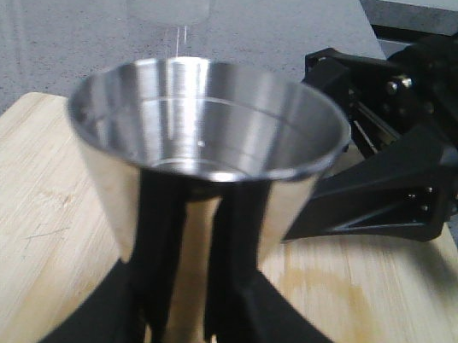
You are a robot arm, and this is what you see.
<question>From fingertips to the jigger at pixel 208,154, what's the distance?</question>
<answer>about 39 millimeters</answer>
